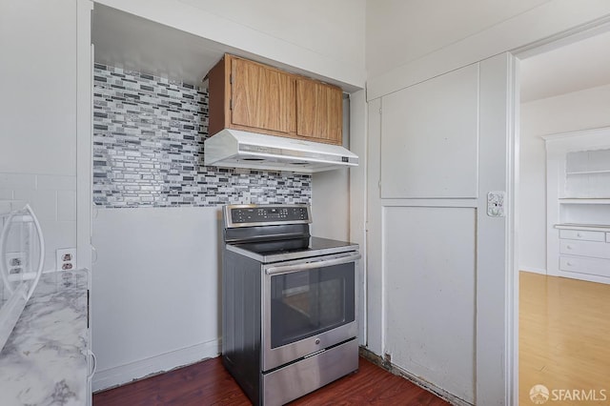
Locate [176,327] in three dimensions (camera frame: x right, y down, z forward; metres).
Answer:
(-0.92, 0.90, 2.12)

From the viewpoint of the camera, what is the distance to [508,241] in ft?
4.94

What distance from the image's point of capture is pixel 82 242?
1323mm

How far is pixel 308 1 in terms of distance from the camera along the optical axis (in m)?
2.05

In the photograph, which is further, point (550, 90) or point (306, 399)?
point (550, 90)

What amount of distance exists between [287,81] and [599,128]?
4672mm

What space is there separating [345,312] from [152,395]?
1.31m

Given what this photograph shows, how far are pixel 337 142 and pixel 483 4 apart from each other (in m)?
1.17

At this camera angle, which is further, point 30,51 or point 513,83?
point 513,83

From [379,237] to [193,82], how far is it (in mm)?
1795

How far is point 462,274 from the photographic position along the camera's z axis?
1.70 meters

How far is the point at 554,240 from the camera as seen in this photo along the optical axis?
14.6 feet

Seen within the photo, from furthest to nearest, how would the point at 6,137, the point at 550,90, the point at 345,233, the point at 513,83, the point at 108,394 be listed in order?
1. the point at 550,90
2. the point at 345,233
3. the point at 108,394
4. the point at 513,83
5. the point at 6,137

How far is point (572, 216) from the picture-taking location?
4574 mm

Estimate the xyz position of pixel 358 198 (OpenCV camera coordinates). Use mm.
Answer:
(425, -34, 2316)

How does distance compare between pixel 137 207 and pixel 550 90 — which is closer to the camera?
pixel 137 207

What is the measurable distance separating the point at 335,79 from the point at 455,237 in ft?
4.43

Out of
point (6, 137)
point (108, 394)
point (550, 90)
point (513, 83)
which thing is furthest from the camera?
point (550, 90)

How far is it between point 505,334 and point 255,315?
1323 millimetres

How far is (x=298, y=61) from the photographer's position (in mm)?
1960

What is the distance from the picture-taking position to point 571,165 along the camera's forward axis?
14.6 feet

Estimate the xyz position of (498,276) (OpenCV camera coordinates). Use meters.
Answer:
(1.01, 0.39, 1.54)

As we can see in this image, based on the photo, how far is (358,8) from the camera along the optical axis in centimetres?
231
